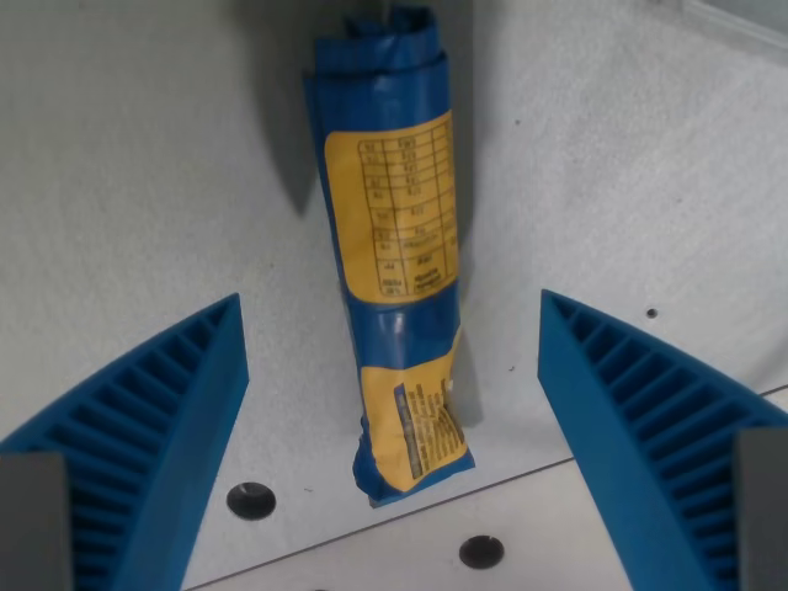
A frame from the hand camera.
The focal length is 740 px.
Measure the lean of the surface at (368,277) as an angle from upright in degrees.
58
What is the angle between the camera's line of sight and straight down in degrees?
28
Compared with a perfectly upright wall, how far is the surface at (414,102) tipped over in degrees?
77
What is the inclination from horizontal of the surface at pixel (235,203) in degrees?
0
